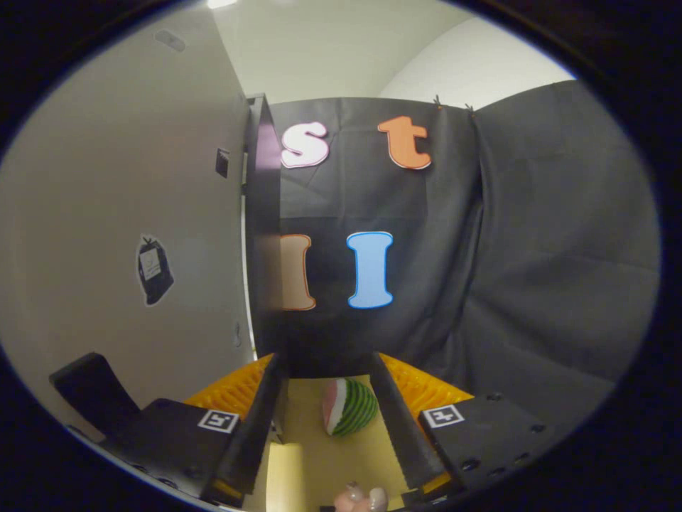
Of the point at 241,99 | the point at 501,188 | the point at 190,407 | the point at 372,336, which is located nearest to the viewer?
the point at 190,407

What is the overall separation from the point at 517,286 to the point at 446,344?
446mm

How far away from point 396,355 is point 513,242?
680mm

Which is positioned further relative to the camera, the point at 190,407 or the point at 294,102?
the point at 294,102

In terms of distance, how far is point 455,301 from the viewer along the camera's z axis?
838 mm

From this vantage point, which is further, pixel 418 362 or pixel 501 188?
pixel 418 362

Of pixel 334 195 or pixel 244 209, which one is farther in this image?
pixel 334 195

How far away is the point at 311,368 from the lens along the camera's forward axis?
865 millimetres

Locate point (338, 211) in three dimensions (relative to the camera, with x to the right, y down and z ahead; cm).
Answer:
(-0.8, -17.8, 79.9)

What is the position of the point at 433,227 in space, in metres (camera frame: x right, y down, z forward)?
(0.334, -0.121, 0.789)

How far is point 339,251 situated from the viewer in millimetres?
817

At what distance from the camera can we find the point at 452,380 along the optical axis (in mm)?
832

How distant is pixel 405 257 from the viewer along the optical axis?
2.685 ft

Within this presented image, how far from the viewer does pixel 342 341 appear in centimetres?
85.8

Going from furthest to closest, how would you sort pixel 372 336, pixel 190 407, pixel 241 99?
1. pixel 372 336
2. pixel 241 99
3. pixel 190 407

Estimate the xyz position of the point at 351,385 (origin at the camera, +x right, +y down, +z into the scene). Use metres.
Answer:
(0.039, 0.479, 0.644)

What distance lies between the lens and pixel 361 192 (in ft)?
2.589

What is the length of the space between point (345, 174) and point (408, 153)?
25.5cm

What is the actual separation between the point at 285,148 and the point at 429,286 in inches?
30.95

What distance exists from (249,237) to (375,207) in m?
0.558

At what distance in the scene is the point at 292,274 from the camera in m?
0.820

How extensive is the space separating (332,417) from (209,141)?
2.341 feet

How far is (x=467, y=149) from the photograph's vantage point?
28.62 inches
